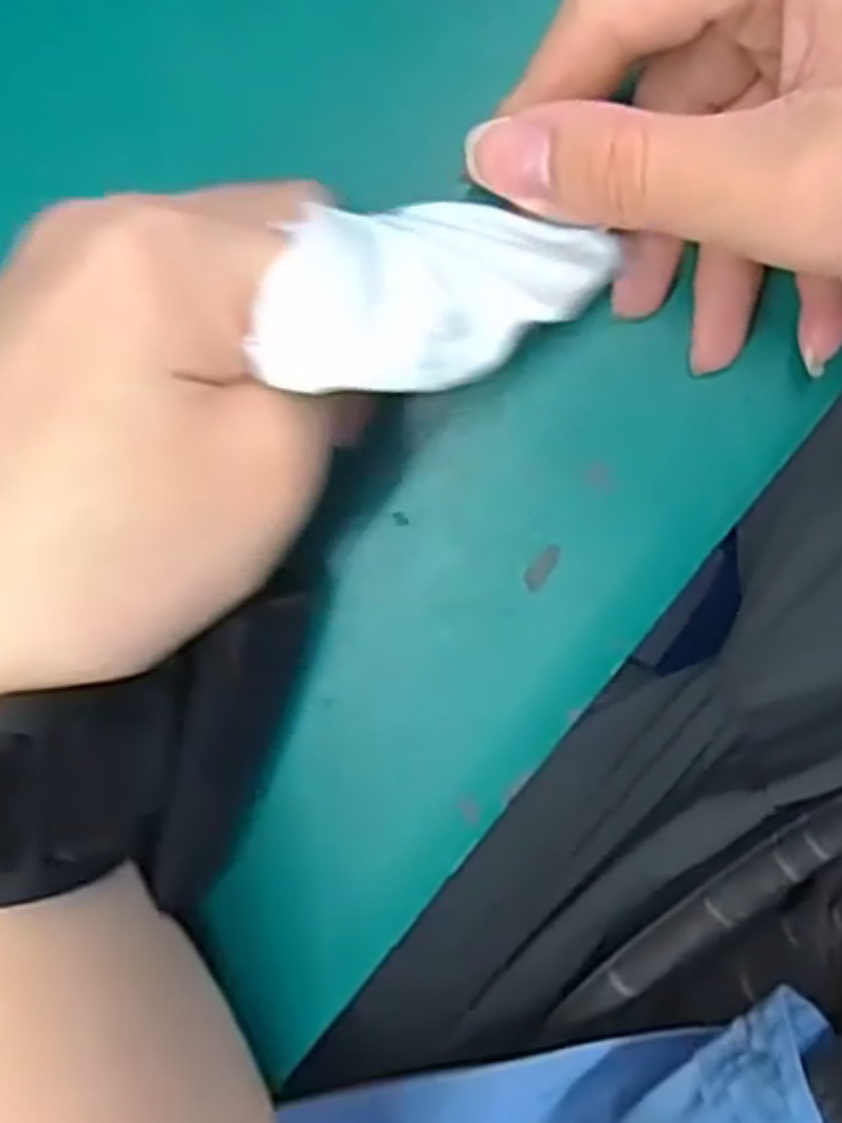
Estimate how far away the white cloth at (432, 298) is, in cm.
20.7
